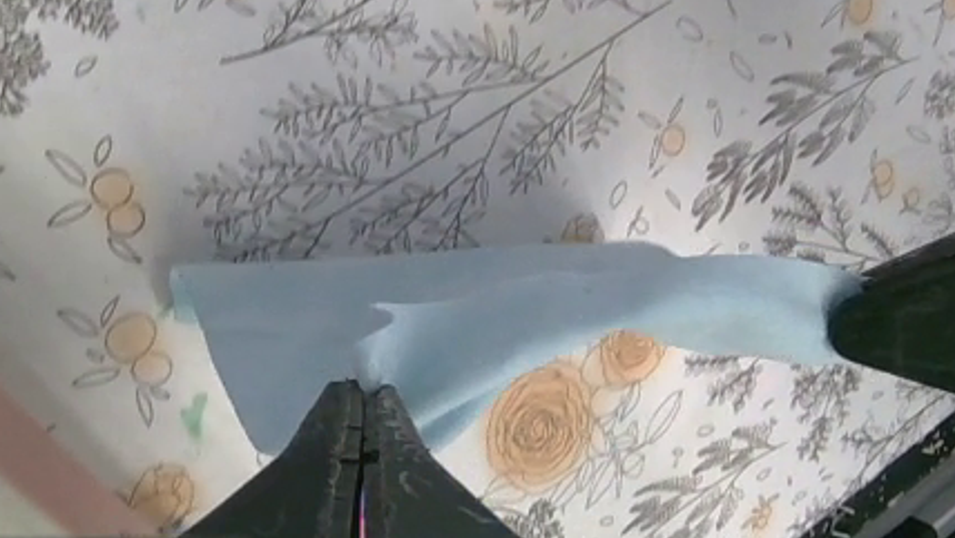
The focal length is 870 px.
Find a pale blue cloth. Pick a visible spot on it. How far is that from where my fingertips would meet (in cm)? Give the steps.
Where the fingertips would meet: pixel (360, 405), depth: about 14.9 cm
Pale blue cloth: pixel (449, 327), depth: about 15.6 cm
Ahead = object depth - fingertip depth = 15.6 - 14.9 = 0.7 cm
Right of the fingertips: about 1.6 cm
Down from the fingertips: about -1.3 cm
Straight-line distance = sqrt(ahead^2 + right^2 + down^2) = sqrt(0.7^2 + 1.6^2 + (-1.3)^2) = 2.2 cm
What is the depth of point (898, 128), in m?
0.311
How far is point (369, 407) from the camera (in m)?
0.131
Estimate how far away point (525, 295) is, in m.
0.165
